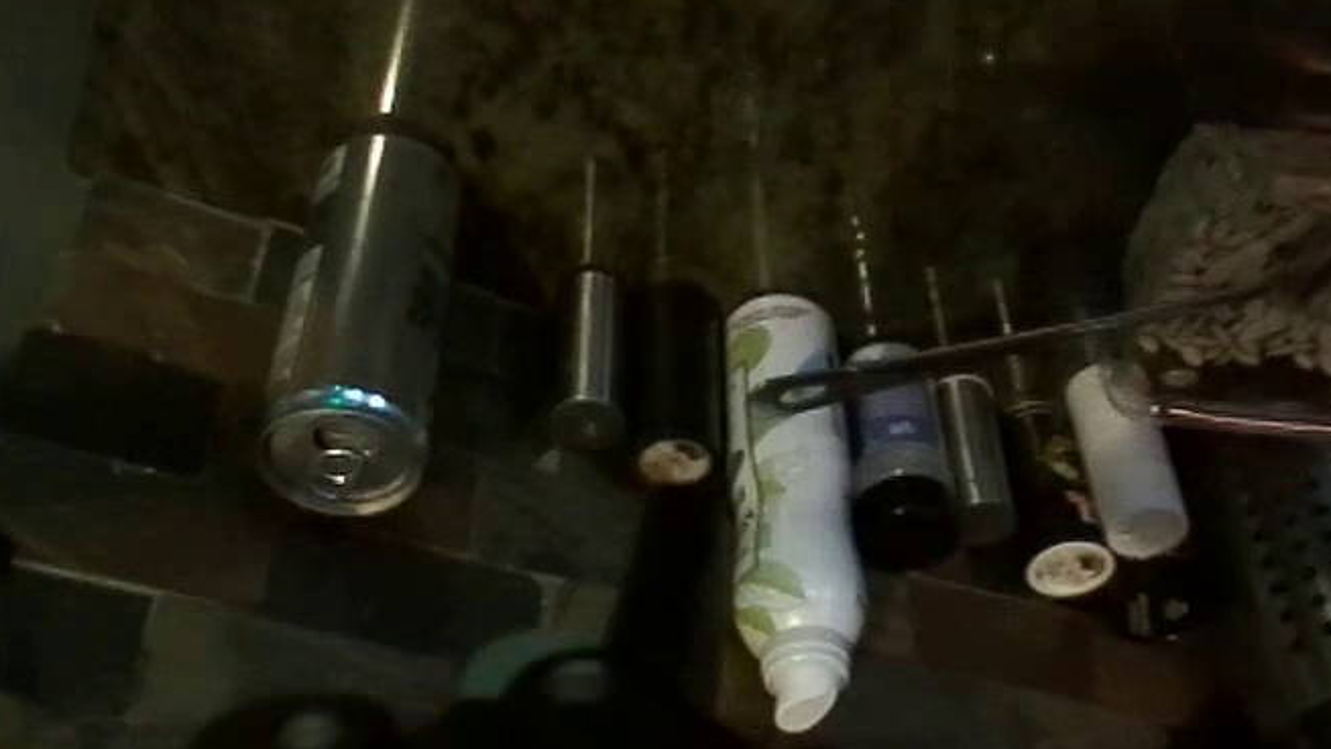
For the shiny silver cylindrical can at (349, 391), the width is 5.4 cm.
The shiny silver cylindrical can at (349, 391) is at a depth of 50.0 cm.
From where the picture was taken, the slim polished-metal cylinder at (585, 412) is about 61.0 cm away.
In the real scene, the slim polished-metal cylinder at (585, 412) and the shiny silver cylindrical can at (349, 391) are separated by 12.6 cm, point to point.
